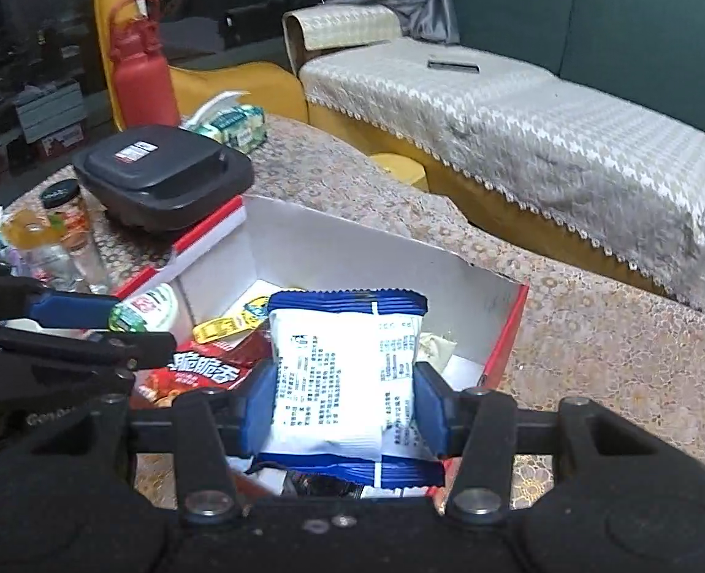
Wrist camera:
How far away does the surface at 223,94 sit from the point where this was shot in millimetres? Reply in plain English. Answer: The surface at 223,94 sits 675mm from the camera.
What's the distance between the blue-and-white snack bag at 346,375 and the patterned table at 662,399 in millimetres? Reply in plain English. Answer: The blue-and-white snack bag at 346,375 and the patterned table at 662,399 are 367mm apart.
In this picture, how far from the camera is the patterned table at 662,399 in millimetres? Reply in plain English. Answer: Looking through the camera, the patterned table at 662,399 is about 350mm away.
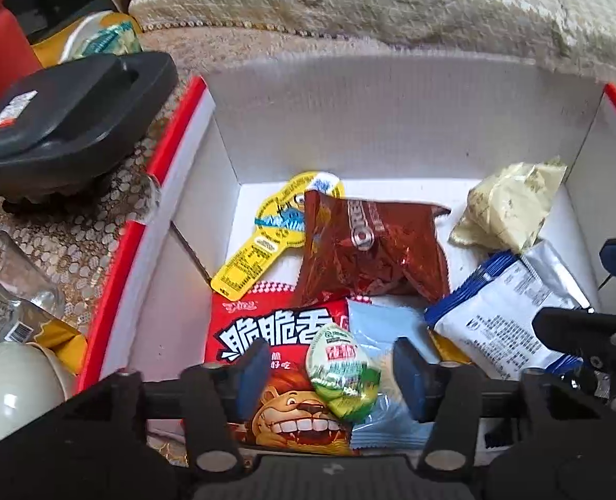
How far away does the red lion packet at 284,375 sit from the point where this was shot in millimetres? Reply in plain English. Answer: The red lion packet at 284,375 sits 191mm from the camera.
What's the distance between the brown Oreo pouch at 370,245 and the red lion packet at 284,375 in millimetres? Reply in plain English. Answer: The brown Oreo pouch at 370,245 and the red lion packet at 284,375 are 82mm apart.
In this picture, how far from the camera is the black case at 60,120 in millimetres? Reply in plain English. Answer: Looking through the camera, the black case at 60,120 is about 250mm away.
